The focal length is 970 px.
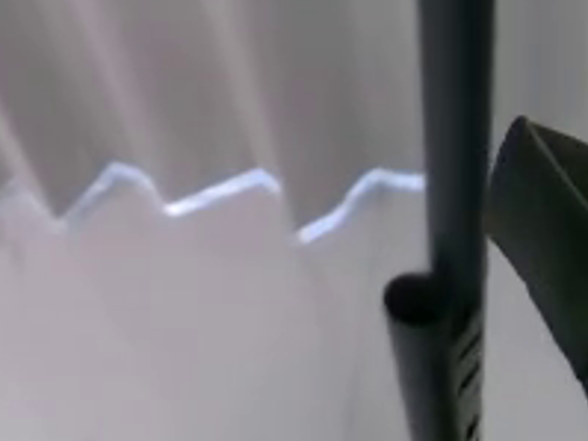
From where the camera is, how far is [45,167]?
1.351 m

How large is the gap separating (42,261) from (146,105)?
28.7cm

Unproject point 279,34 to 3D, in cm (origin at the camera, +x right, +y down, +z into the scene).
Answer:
(-2.0, -21.5, 113.2)

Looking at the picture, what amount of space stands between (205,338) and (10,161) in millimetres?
412

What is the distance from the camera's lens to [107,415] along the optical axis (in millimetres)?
1203

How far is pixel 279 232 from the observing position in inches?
52.36

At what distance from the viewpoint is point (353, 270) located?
4.205 ft

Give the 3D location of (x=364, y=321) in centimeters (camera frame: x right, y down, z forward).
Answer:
(7.9, 12.3, 123.6)

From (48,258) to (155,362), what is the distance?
0.246 meters

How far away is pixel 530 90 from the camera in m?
1.179

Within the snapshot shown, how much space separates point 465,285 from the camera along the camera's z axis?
391 millimetres

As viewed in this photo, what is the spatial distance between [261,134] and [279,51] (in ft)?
0.429

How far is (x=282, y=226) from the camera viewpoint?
4.382 feet

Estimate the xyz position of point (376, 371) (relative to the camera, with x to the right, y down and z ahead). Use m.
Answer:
(0.089, 0.177, 1.192)

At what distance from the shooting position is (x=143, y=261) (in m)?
1.332

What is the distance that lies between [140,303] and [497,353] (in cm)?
44.4

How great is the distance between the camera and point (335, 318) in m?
1.244
